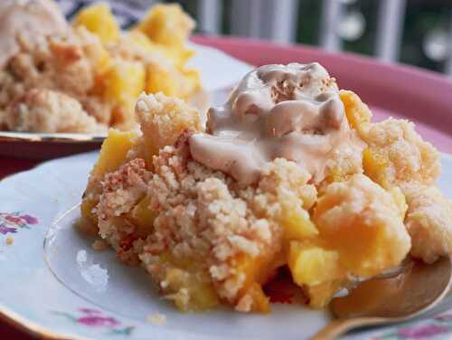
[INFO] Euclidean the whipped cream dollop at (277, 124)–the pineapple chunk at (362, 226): 47 millimeters.
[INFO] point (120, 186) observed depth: 370 millimeters.
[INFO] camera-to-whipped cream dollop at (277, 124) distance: 358 millimeters.
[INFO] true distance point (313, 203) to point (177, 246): 42 millimeters.
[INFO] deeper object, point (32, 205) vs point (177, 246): Point (32, 205).
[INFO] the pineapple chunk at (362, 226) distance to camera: 331 millimeters.
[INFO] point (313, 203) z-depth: 347 millimeters.
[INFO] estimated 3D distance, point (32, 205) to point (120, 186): 47 millimeters.
